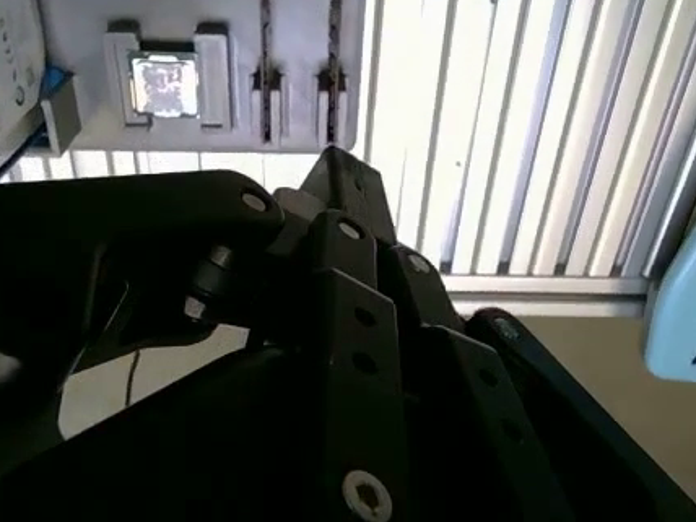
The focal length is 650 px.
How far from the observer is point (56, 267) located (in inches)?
3.07

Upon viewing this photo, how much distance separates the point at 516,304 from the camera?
0.464m

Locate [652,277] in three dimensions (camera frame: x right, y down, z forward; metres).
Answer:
(0.211, 0.011, 0.459)

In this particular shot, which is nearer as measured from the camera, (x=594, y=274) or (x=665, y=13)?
(x=665, y=13)

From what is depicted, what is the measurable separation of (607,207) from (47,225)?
15.84 inches

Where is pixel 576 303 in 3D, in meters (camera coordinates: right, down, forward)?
(0.162, 0.029, 0.468)

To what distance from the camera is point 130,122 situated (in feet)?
1.152

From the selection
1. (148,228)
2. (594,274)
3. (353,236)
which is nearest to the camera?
(148,228)

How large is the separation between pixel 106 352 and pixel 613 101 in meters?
0.359

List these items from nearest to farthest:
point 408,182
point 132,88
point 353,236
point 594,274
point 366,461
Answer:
point 366,461, point 353,236, point 132,88, point 408,182, point 594,274

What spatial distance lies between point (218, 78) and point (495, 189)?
0.607 ft

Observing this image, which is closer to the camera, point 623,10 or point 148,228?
point 148,228

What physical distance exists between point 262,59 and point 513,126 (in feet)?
0.505

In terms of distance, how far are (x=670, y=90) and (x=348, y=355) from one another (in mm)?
363

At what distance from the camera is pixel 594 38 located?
355mm

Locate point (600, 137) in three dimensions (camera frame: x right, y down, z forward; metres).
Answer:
(0.153, -0.075, 0.392)

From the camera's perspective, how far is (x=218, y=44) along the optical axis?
32.9 centimetres

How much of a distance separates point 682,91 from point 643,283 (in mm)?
143

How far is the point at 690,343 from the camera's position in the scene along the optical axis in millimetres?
442

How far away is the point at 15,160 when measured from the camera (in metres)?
0.304

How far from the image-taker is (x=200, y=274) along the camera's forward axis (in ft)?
0.340

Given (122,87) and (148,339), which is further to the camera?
(122,87)

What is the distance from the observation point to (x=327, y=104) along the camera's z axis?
1.110 feet
